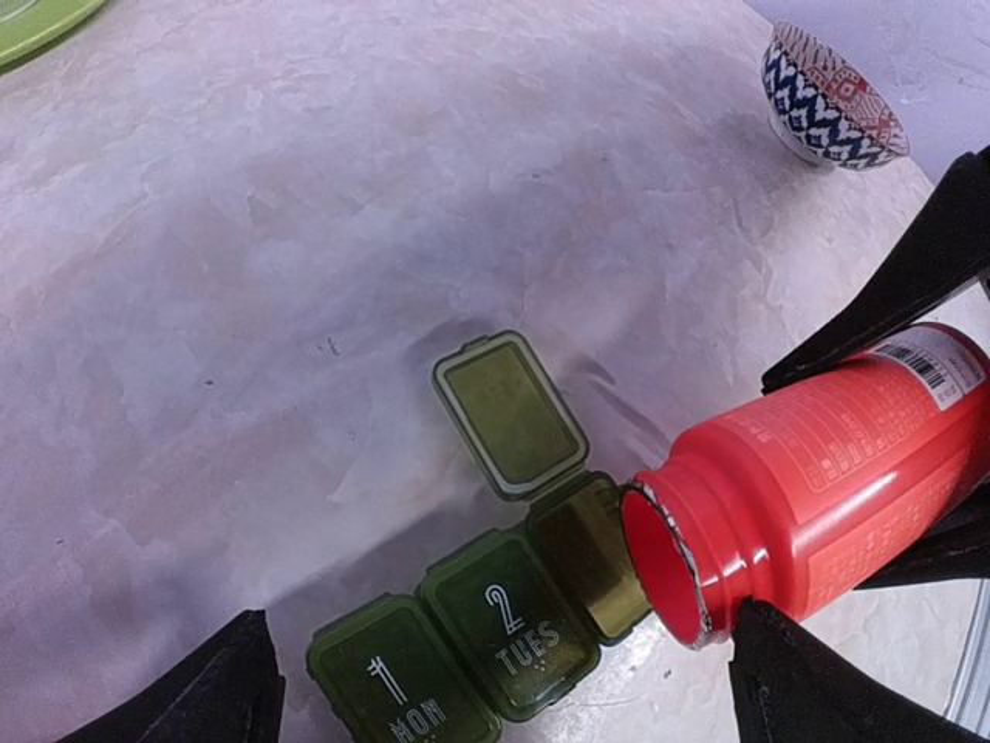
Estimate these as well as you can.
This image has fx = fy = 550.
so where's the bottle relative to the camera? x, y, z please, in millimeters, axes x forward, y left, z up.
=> (89, -53, -23)
